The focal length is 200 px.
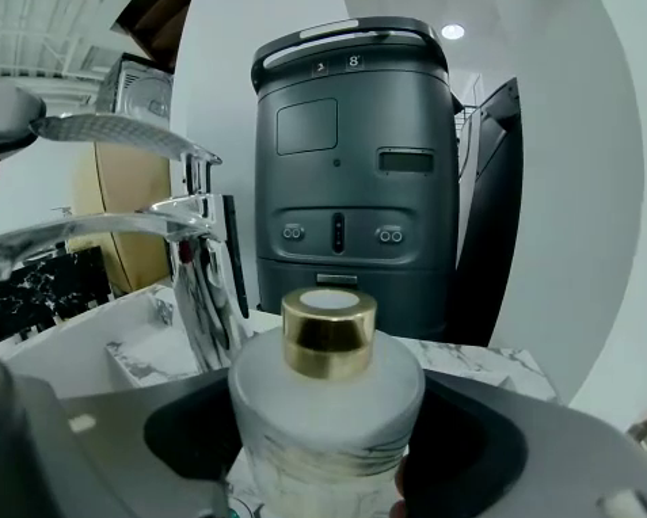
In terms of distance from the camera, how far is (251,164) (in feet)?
2.414

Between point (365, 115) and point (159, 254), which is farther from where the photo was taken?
point (159, 254)

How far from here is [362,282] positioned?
0.466 metres

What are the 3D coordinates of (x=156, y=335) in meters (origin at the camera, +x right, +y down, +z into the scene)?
(-0.203, 0.090, 0.200)

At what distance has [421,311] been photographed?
44.8 cm

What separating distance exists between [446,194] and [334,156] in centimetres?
26.1

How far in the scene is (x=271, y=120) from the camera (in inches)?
18.47

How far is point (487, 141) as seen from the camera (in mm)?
531

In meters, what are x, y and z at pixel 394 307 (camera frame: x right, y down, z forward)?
(0.165, 0.112, 0.458)

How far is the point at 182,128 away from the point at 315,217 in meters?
0.472

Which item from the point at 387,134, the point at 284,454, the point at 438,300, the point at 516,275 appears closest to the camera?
the point at 284,454

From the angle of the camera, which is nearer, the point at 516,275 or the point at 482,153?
the point at 516,275

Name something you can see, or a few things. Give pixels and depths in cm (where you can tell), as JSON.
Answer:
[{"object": "tall dark grey machine", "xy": [357, 175], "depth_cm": 42.4}, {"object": "chrome faucet", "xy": [189, 270]}, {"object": "marble", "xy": [513, 369]}, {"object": "squat frosted-white bottle", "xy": [327, 426], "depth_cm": 4.5}]

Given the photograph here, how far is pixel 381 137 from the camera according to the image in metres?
0.393

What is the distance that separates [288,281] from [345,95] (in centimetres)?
46.5

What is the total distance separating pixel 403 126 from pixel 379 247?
265 mm

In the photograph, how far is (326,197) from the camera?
0.455m

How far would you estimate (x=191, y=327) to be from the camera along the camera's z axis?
0.363 ft
